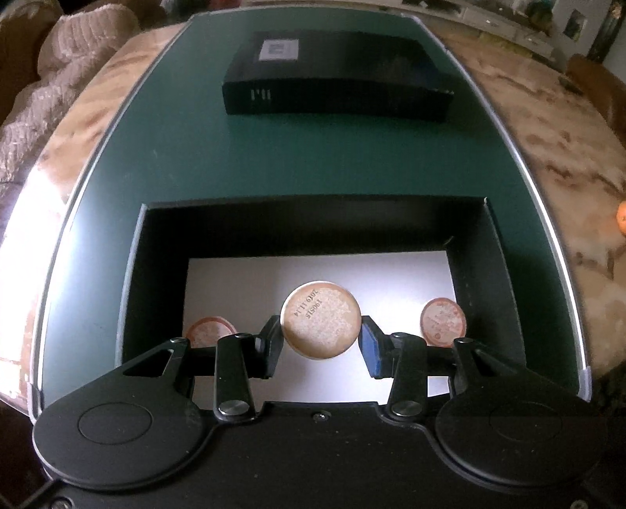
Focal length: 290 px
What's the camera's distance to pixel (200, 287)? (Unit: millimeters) 217
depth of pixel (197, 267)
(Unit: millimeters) 223
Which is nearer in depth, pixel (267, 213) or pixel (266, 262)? pixel (267, 213)
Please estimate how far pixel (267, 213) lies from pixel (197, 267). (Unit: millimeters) 79
